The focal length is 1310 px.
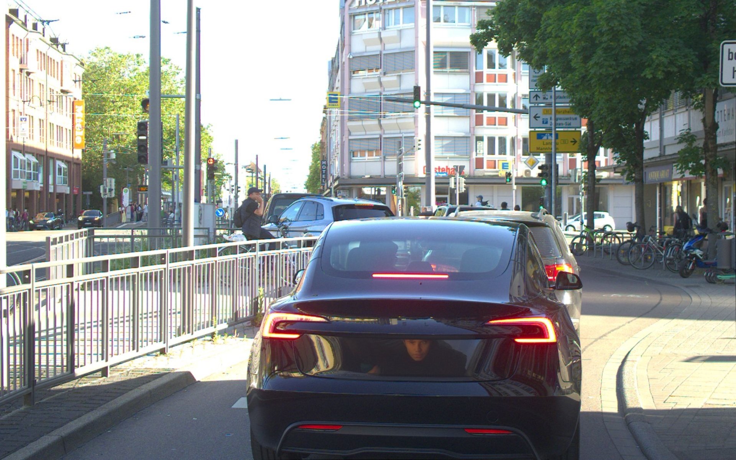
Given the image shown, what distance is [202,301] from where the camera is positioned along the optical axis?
40.8ft

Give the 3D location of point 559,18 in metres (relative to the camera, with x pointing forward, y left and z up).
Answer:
(34.07, -5.03, 5.34)

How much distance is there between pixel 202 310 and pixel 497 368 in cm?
620

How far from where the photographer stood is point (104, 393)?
964 centimetres

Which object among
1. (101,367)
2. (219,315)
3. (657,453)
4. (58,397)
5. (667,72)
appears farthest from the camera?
(667,72)

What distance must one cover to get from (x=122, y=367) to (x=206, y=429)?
5.44 feet

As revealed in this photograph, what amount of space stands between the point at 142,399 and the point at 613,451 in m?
3.39

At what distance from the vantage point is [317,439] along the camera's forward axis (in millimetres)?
6639

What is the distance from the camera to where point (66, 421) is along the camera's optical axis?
8.51 meters

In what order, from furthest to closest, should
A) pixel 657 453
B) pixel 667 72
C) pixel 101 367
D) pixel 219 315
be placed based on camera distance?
pixel 667 72 → pixel 219 315 → pixel 101 367 → pixel 657 453

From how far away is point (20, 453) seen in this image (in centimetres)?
737

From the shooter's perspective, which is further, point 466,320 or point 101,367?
point 101,367

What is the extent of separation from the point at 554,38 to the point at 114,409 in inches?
1049

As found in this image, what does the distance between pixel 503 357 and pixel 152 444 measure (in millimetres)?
2788

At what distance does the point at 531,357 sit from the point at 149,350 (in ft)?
16.8

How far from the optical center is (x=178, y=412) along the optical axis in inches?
375

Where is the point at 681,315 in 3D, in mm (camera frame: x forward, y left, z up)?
(18240, -4387, -1238)

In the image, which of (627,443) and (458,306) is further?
(627,443)

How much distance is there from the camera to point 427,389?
659 centimetres

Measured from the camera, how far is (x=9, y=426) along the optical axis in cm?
820

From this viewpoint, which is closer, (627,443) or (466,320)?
(466,320)

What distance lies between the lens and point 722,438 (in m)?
8.51

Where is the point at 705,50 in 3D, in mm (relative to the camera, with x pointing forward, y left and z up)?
(27562, -7132, 3638)
